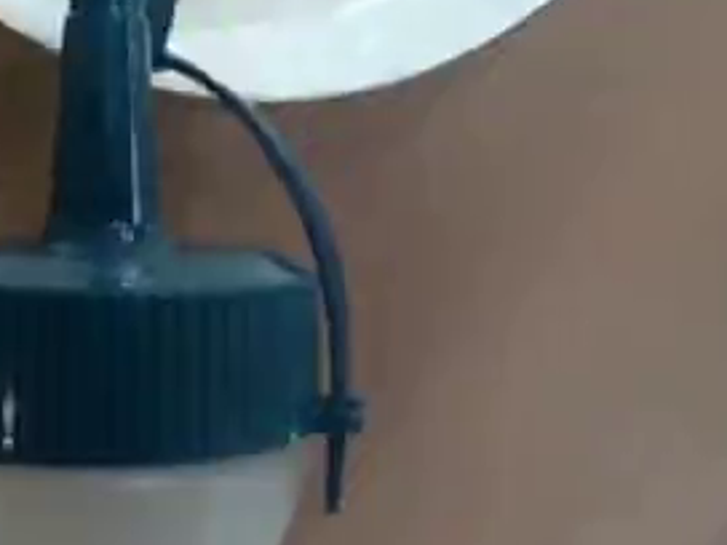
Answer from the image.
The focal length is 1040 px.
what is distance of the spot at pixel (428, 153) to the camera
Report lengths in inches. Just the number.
8.9
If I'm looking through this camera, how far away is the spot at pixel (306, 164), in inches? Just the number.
8.4
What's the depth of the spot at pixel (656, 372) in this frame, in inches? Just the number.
11.1
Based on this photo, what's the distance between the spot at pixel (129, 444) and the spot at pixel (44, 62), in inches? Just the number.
4.3
